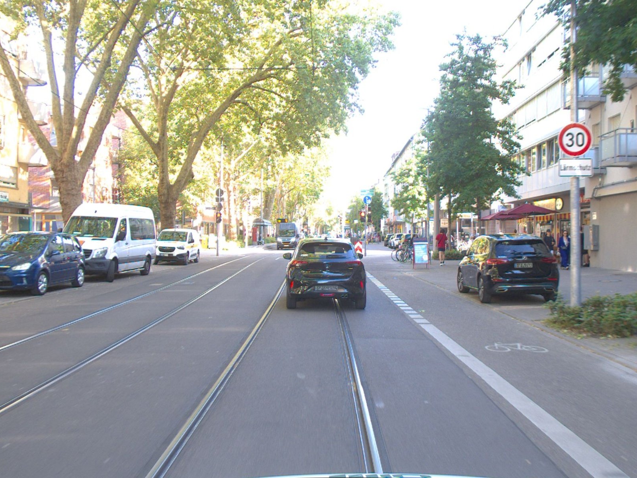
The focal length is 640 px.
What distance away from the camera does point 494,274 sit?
14526mm

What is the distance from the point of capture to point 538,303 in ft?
47.5

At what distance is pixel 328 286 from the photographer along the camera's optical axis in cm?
1279

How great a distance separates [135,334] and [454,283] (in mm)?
12336

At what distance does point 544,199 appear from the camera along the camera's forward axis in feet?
121

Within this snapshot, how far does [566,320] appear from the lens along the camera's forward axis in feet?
36.5

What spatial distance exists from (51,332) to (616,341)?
8.76 metres

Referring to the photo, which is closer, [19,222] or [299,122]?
[299,122]

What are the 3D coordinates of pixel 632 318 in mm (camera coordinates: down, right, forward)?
(1191, 4937, 9933)

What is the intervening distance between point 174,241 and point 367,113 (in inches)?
576

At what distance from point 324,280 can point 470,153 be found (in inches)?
779

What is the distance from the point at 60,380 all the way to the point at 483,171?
84.0 feet

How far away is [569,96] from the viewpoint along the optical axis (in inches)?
1043

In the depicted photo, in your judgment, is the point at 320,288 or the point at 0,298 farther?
the point at 0,298

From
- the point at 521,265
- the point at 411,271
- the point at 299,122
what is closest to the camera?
the point at 521,265

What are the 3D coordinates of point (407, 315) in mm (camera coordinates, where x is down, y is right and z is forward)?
(1445, 1758, 12667)

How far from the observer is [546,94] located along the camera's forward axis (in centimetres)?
3358

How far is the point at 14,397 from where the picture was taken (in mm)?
6362

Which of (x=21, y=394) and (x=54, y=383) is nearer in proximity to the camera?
(x=21, y=394)

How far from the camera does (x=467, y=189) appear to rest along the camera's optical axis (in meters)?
29.2

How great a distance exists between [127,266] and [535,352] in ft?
58.1

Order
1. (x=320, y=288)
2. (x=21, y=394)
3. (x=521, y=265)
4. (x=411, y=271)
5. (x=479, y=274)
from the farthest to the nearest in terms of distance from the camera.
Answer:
(x=411, y=271)
(x=479, y=274)
(x=521, y=265)
(x=320, y=288)
(x=21, y=394)

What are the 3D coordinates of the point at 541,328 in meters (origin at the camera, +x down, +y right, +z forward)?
(1.47, 3.82, 10.89)
